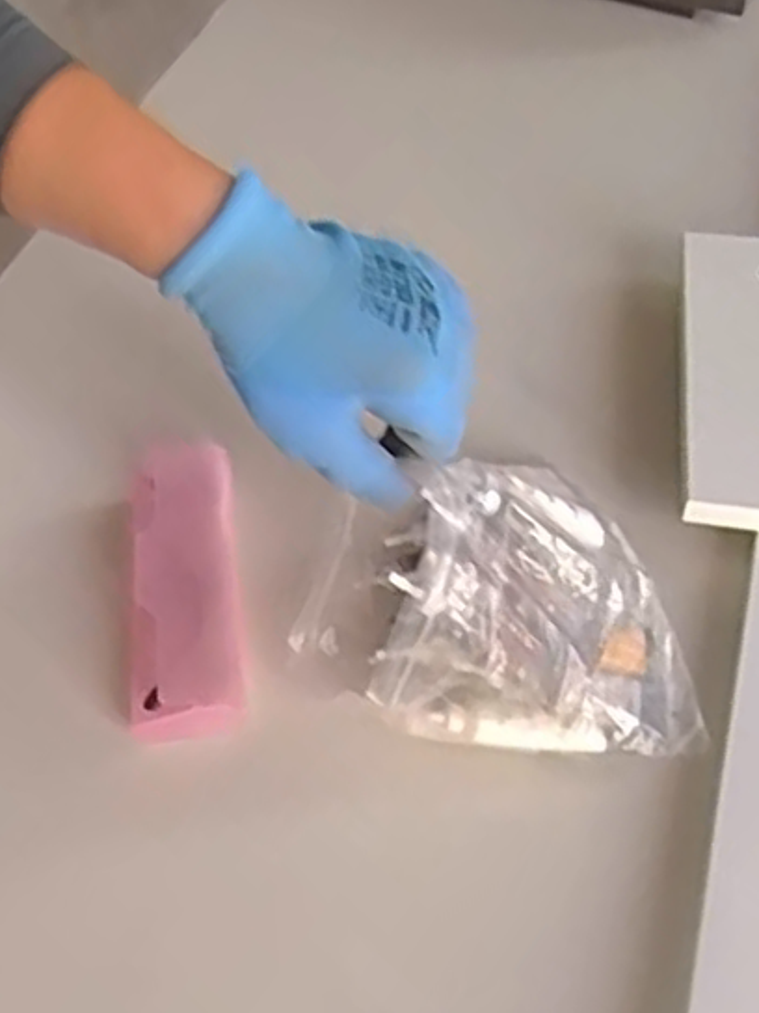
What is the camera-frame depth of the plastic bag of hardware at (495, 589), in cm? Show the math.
Edges: (287, 637), (677, 637)
True size across the view ≈ 17.5 cm
Apparent size = 677 - 287 = 390 px
Focal length ≈ 1080 px
Depth = focal length × true size / apparent size = 1080 × 17.5 / 390 = 48.5 cm
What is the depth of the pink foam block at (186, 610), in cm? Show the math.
Edges: (186, 443), (186, 738)
True size across the view ≈ 14.9 cm
Apparent size = 738 - 443 = 295 px
Depth = focal length × true size / apparent size = 1080 × 14.9 / 295 = 54.5 cm
